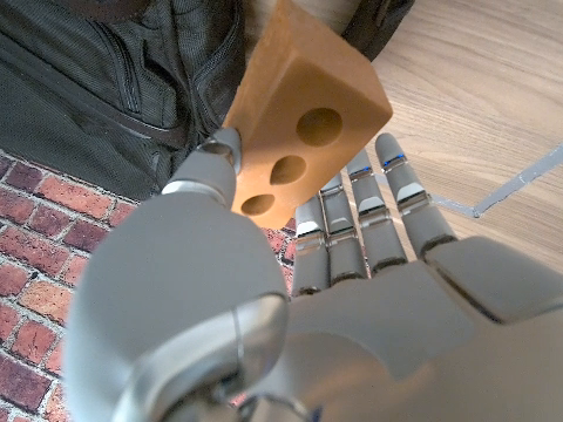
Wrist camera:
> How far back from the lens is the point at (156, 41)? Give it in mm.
214
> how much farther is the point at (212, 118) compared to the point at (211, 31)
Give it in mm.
76
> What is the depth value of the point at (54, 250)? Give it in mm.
668
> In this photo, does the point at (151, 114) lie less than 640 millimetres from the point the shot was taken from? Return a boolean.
True
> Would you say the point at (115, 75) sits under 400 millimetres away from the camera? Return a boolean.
True
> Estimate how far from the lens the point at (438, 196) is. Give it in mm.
361
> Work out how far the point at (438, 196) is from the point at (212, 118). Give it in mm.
317
